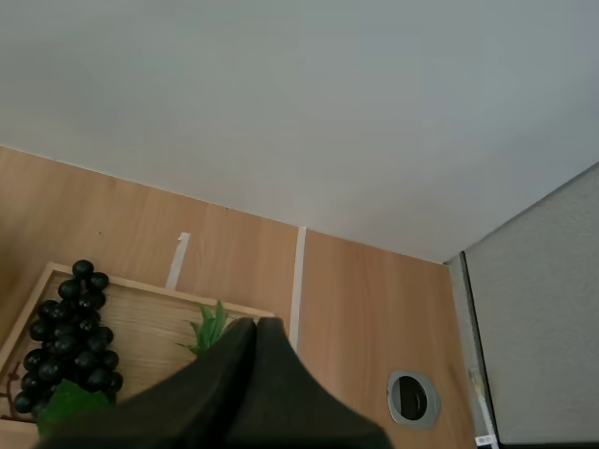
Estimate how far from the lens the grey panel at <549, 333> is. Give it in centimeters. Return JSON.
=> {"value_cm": 43.5}
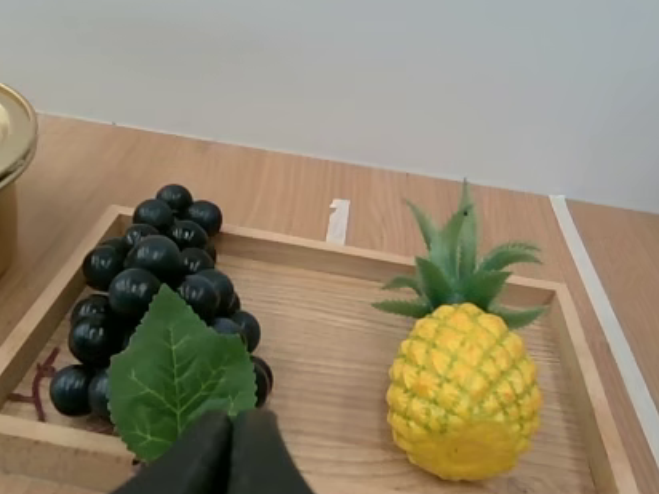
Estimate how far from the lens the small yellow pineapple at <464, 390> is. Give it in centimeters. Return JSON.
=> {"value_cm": 21.6}
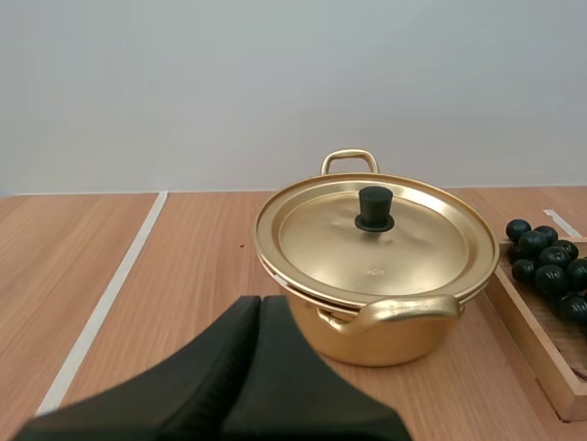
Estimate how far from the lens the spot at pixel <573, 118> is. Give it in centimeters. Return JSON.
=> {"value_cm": 45.3}
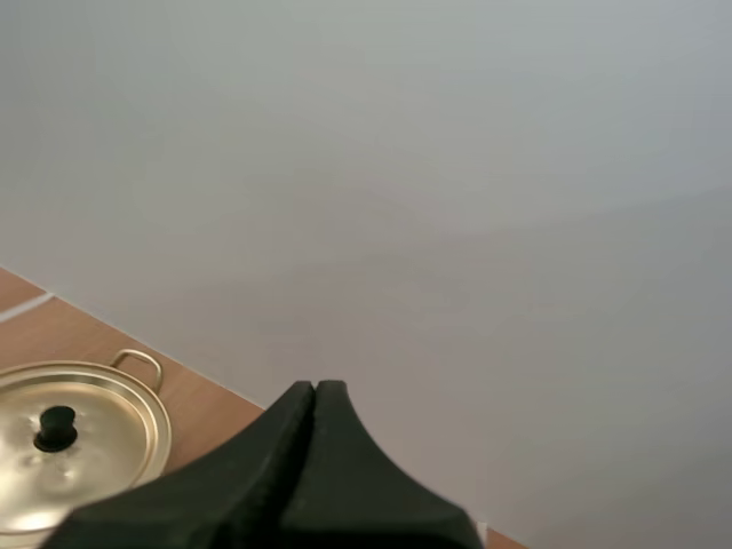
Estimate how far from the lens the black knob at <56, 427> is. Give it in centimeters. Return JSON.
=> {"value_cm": 32.6}
